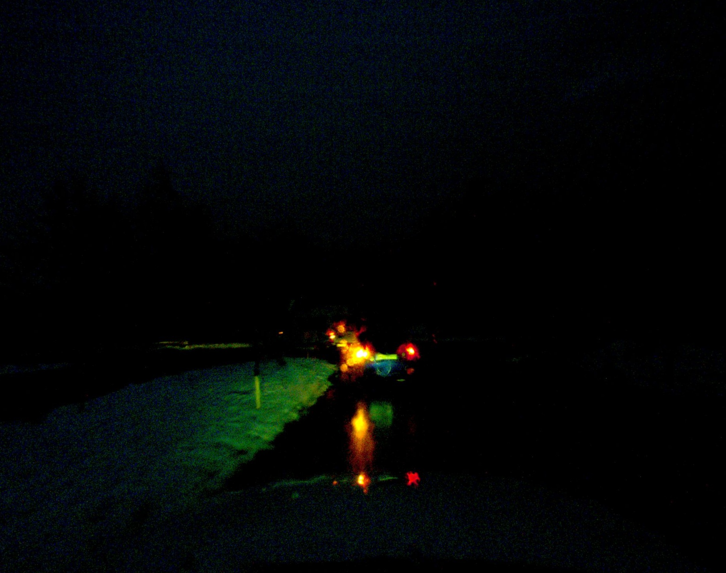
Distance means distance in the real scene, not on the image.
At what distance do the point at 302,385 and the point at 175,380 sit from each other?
3359 millimetres

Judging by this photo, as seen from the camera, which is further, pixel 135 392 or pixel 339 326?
pixel 339 326

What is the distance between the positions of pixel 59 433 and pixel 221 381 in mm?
4468

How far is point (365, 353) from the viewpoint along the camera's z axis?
9534mm

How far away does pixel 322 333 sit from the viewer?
65.6 feet

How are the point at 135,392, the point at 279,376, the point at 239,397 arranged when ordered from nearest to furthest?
the point at 239,397, the point at 135,392, the point at 279,376

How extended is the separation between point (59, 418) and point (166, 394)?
6.19 ft

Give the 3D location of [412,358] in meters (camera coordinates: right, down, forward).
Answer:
(1.26, 1.82, 9.51)

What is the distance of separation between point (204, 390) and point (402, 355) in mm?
4532

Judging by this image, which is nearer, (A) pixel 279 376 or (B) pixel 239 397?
(B) pixel 239 397

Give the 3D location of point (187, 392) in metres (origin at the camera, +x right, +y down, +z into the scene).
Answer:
(-3.59, 2.14, 7.85)

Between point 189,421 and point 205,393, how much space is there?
96.9 inches

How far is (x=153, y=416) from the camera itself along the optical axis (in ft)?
19.4

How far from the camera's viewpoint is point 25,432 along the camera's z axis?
17.0 feet

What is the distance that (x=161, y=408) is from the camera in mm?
6535

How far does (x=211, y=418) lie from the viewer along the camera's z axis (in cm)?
576

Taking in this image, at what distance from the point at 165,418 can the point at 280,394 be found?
244 centimetres

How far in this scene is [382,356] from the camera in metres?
9.44

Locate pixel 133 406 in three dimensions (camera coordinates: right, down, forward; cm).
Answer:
(-404, 209, 680)

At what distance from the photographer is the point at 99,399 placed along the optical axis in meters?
7.56

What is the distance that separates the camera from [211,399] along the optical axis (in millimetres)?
7358

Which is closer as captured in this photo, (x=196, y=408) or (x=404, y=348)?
(x=196, y=408)

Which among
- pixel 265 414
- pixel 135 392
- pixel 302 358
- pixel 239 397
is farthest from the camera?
pixel 302 358
